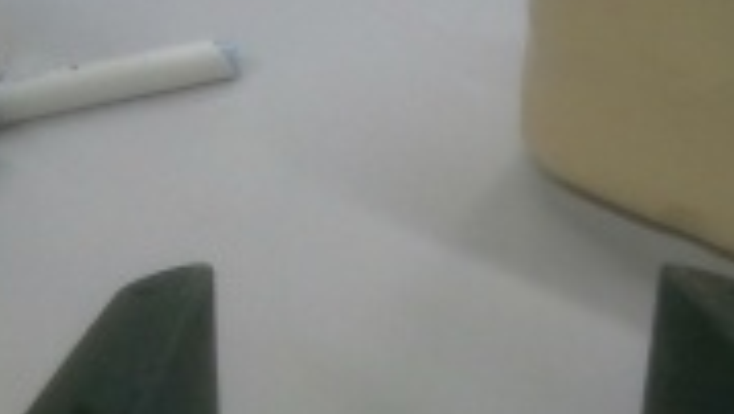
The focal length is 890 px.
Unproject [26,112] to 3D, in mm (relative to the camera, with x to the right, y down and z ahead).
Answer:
(-103, -28, 269)

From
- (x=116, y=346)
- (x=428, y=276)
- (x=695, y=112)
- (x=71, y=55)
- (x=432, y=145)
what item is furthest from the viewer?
(x=71, y=55)

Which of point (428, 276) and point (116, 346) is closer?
point (116, 346)

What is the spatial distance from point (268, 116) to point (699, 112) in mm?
126

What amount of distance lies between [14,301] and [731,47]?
0.17 meters

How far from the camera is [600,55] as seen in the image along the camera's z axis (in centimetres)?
20.0

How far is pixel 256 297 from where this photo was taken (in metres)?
0.21

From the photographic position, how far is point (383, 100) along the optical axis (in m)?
0.27

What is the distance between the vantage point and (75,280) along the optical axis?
0.724 ft

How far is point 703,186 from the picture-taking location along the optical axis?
0.20 metres

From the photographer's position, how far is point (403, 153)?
254mm

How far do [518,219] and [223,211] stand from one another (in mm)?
78

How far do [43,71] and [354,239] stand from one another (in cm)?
11.7

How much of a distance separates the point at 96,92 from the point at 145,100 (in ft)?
0.05

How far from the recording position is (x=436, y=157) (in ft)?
0.83

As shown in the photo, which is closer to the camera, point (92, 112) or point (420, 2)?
point (92, 112)

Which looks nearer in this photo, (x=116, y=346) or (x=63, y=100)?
(x=116, y=346)

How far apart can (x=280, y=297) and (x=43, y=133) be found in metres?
0.10

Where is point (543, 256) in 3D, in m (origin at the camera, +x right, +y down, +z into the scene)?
(0.044, 0.012, 0.221)

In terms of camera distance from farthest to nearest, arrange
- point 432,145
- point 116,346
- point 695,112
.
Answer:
point 432,145 → point 695,112 → point 116,346

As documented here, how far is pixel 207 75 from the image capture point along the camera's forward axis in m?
0.28

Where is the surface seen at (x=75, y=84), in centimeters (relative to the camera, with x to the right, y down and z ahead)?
(-8.8, -3.7, 27.2)

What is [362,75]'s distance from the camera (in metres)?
0.28
